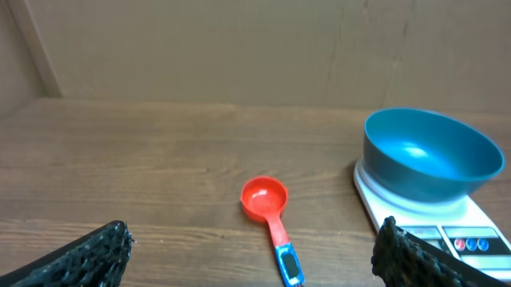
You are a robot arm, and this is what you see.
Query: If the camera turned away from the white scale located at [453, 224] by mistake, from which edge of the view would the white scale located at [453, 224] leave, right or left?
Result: right
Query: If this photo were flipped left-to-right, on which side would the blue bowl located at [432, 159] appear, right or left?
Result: left
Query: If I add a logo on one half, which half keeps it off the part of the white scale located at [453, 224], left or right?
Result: left
